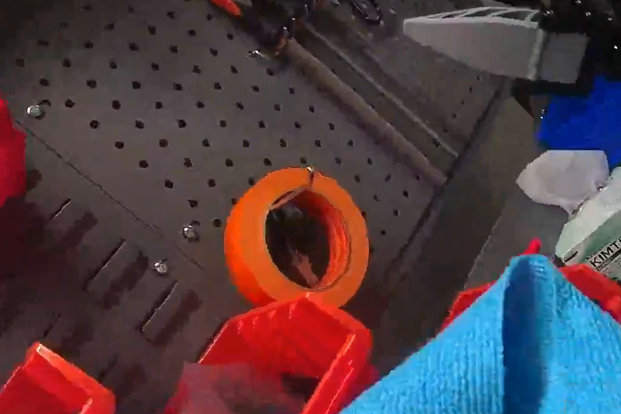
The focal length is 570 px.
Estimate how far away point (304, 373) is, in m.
0.41
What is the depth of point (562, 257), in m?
0.63
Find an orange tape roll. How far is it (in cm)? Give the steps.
Pixel: (308, 189)
Endpoints: (224, 235), (367, 238)
Apparent size = √((367 - 224)² + (238 - 235)²) = 143 px
Actual size ≈ 11.9 cm
Distance = focal length · actual size / apparent size = 570 · 11.9 / 143 = 47.4 cm
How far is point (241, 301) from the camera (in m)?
0.47
